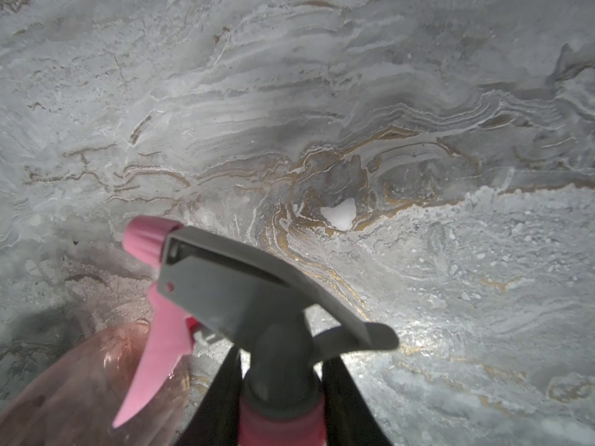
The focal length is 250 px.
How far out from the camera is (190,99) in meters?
0.158

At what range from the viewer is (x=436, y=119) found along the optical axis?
0.142 m

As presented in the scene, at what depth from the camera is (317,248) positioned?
0.526 ft

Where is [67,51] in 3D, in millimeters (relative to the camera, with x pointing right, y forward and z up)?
(-161, 164, 112)

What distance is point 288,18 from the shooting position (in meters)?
0.144

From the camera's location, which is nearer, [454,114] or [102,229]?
[454,114]

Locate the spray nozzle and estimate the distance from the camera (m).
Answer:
(244, 294), 0.080 m

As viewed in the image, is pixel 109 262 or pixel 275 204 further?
pixel 109 262

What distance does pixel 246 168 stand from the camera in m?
0.159

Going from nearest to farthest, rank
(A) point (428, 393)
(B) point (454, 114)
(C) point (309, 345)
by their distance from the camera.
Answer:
(C) point (309, 345), (B) point (454, 114), (A) point (428, 393)

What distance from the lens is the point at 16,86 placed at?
0.173 metres

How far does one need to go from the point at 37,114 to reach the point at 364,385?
0.295 meters

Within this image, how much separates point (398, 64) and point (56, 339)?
0.315 metres

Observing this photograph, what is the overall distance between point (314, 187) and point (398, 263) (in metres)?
0.067

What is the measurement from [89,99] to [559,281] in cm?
31.2

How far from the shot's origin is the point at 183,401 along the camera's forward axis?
0.619 ft

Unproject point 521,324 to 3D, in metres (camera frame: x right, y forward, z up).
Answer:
(0.128, 0.151, -0.054)

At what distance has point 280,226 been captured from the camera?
162mm
